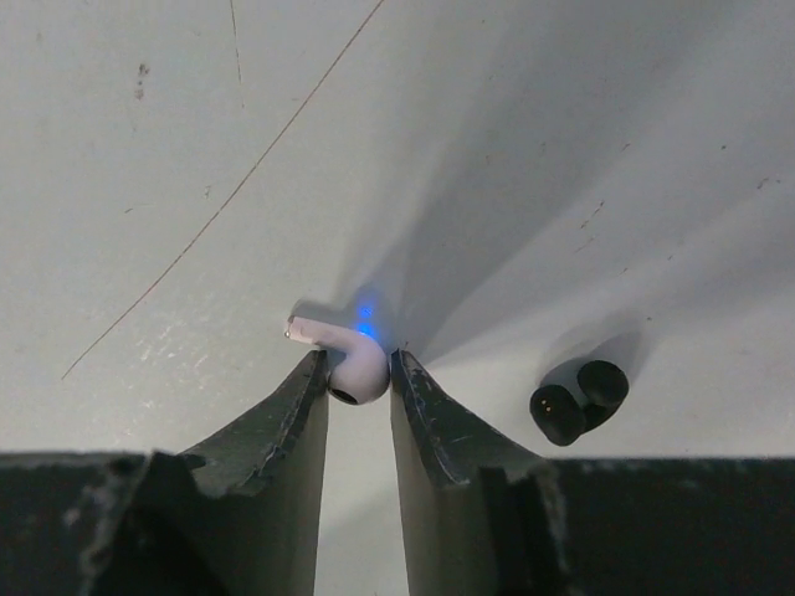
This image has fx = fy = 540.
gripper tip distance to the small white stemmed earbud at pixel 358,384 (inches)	0.4
